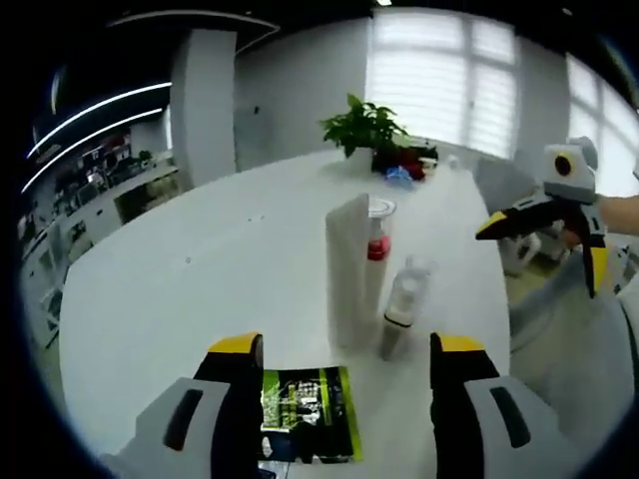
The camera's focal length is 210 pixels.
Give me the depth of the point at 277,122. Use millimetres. ~2463 millimetres.
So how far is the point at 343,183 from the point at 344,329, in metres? ~0.706 metres.
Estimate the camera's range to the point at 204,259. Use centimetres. ~37.3 centimetres.
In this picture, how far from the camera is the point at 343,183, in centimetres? ~81.6 centimetres.
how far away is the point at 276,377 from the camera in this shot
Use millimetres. ~197 millimetres.
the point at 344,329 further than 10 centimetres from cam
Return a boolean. True
